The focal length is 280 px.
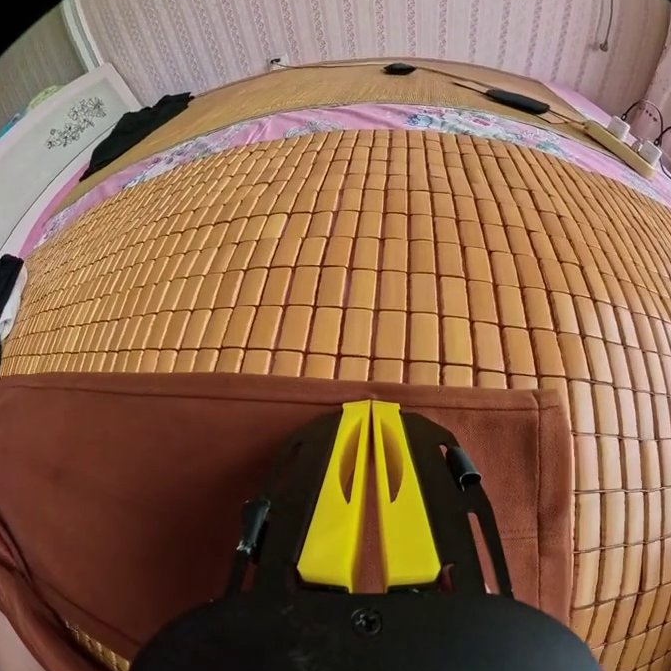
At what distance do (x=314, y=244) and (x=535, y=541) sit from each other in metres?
0.267

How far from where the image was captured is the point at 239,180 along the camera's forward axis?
0.346 m

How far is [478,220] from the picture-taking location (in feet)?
0.769

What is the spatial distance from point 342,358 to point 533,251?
0.640 feet

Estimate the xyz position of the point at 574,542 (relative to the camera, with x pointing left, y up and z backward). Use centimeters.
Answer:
(-14.0, -11.3, -9.3)

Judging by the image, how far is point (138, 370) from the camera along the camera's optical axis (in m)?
0.217

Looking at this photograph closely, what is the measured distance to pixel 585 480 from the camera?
0.111m

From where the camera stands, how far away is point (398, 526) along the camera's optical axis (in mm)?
58

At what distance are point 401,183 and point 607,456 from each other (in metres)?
0.305

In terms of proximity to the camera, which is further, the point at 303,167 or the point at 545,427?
the point at 303,167

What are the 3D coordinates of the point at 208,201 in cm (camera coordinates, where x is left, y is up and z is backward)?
(16.2, 17.6, -33.1)

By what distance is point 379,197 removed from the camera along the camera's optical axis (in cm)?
26.8

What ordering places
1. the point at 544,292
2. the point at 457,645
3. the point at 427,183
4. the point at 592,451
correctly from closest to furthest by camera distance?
the point at 457,645 → the point at 592,451 → the point at 544,292 → the point at 427,183

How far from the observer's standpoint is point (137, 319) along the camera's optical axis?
25.0 cm

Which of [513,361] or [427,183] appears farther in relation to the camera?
[427,183]

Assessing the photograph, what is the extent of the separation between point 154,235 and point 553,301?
43.8 centimetres

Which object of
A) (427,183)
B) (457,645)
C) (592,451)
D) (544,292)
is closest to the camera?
(457,645)

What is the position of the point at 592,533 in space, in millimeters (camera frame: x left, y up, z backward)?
(-155, -109, -92)

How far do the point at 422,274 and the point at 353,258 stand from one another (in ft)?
0.187

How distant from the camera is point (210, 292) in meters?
0.240

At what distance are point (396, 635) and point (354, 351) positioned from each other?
0.524 ft

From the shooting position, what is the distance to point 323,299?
210 millimetres
